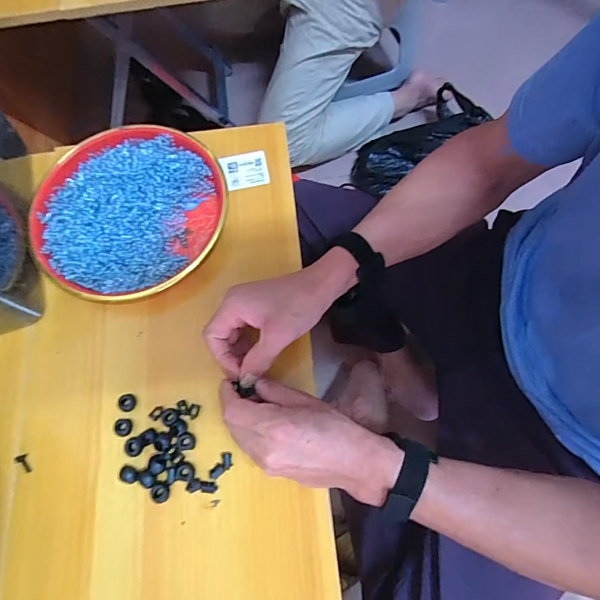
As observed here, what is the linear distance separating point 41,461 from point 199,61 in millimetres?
1020

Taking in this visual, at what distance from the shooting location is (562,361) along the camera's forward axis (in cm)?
34.5

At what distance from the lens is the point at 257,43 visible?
101.7cm

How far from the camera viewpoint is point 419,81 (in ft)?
2.969

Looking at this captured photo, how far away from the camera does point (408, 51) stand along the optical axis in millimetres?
1157

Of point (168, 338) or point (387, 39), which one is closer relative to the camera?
point (168, 338)

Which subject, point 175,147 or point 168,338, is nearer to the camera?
point 168,338

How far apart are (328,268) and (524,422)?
0.309m

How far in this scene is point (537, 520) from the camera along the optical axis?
290mm

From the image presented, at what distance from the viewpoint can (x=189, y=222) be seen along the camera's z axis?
45.1 centimetres

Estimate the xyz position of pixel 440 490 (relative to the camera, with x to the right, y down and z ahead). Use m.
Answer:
(0.113, 0.153, 0.316)

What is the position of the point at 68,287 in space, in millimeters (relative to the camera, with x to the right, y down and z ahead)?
(-240, -13, 407)

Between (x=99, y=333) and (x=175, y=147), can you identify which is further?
(x=175, y=147)

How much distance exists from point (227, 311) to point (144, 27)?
2.943 ft

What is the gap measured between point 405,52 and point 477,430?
1128mm

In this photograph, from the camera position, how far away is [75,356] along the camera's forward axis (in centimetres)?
41.0

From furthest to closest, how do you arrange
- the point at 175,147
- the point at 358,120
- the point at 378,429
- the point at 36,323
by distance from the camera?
1. the point at 358,120
2. the point at 378,429
3. the point at 175,147
4. the point at 36,323

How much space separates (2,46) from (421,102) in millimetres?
880

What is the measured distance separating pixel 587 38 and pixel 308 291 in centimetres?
26.2

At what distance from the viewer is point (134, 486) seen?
1.183ft

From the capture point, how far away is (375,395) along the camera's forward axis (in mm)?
694

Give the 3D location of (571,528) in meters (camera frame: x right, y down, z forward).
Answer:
(0.194, 0.163, 0.281)

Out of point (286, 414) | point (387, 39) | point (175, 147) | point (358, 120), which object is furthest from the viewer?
point (387, 39)
